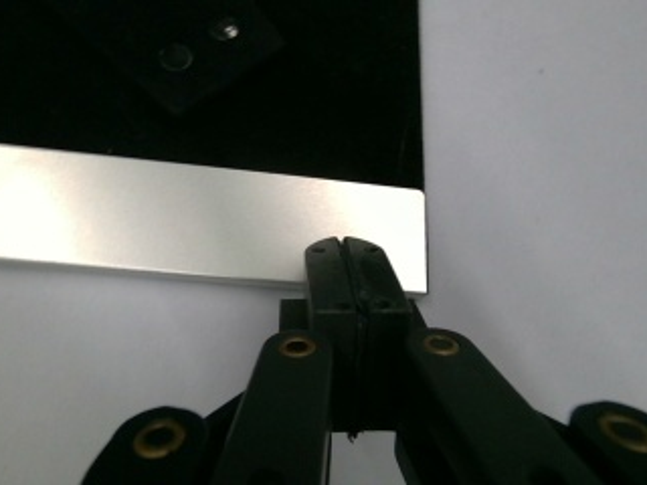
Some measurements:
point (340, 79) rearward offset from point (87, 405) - 30 mm
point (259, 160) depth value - 117 mm
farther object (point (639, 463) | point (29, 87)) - point (29, 87)
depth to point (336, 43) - 131 mm
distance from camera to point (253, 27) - 117 mm
